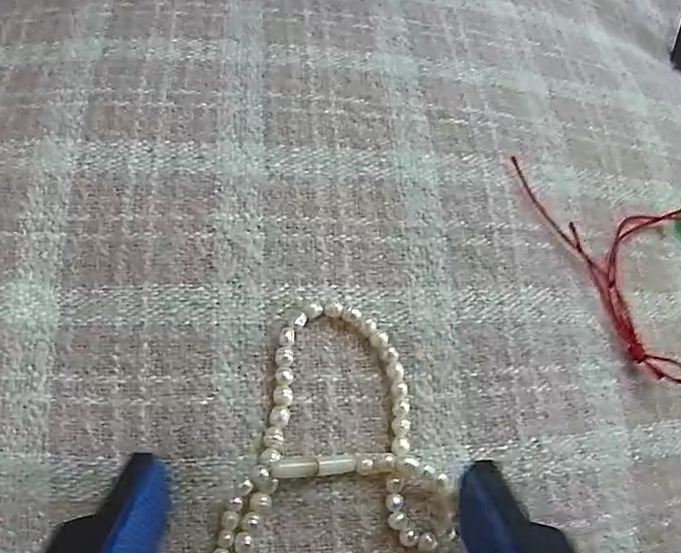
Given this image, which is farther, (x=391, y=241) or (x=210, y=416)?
(x=391, y=241)

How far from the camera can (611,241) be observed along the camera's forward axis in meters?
0.169

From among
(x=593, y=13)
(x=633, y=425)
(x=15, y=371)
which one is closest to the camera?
(x=15, y=371)

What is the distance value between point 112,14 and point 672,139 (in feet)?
0.665

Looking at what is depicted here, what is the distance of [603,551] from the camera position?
12.6cm

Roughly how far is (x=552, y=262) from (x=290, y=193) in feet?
0.242

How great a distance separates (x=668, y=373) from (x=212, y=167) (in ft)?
0.455

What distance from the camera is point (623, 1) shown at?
0.788 ft

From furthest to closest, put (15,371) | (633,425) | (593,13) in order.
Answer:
(593,13)
(633,425)
(15,371)

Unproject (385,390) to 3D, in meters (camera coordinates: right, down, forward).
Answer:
(0.010, 0.026, 0.134)

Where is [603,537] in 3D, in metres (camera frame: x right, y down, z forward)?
(0.066, 0.063, 0.128)

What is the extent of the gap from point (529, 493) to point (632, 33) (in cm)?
20.6

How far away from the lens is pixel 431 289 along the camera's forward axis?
148 millimetres

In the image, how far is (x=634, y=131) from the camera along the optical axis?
19.5 cm

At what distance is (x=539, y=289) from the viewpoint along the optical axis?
15.4 centimetres

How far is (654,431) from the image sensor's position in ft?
0.471

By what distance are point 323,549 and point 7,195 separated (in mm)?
114

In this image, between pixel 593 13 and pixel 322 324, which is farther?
pixel 593 13

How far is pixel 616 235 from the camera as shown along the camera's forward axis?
17.0 centimetres

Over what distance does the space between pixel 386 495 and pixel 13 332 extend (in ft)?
0.299

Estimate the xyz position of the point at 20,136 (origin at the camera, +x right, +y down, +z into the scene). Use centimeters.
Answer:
(-8.5, -3.9, 14.1)

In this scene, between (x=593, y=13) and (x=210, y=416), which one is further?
(x=593, y=13)

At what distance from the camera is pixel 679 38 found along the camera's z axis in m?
0.232
